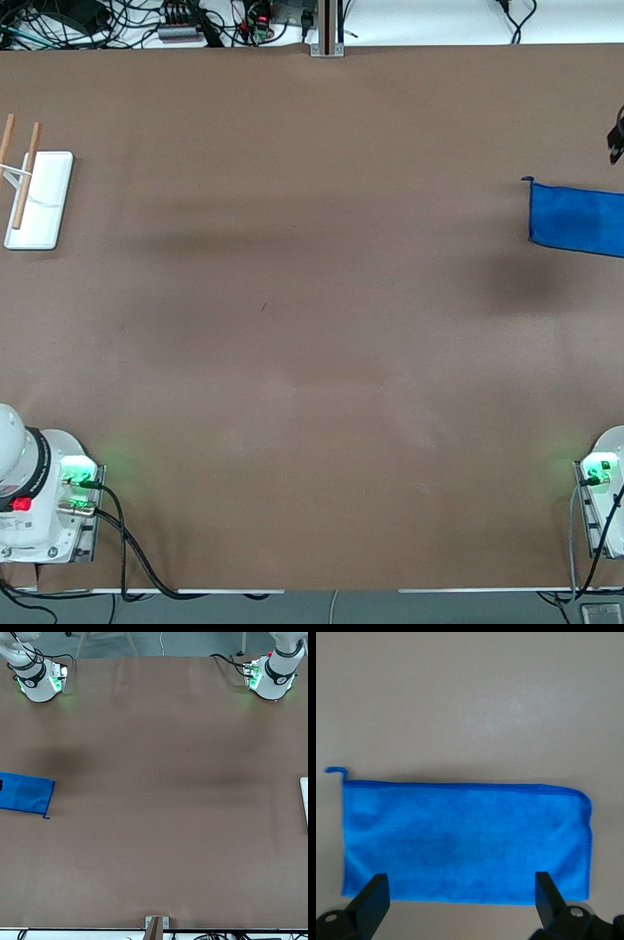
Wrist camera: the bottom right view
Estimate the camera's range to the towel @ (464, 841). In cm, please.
29.1cm.
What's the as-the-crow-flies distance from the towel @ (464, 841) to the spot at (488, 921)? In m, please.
0.110m.
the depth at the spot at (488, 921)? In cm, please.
30.6cm.
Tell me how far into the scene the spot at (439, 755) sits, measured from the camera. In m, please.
0.280m.
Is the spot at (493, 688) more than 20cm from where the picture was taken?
Yes.
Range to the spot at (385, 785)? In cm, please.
28.4cm.
